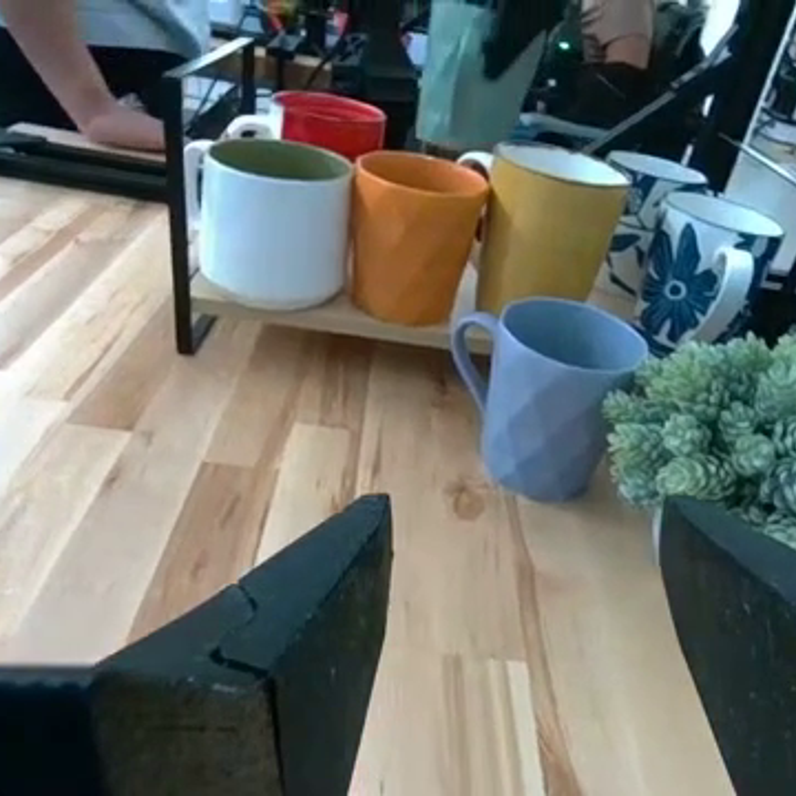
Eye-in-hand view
Work out how far the yellow mug @ (558, 189) is from the camera's viewpoint. -> Roughly 44.4 cm from the viewpoint.
Distance from the end of the fingers to the orange mug @ (419, 195), please. -> I estimate 36.5 cm.
Where's the blue-grey mug @ (542, 385) relative to the claw, left or right? -> I'd say right.
From fingertips to the potted spiky plant, what's the distance? -> approx 25.6 cm
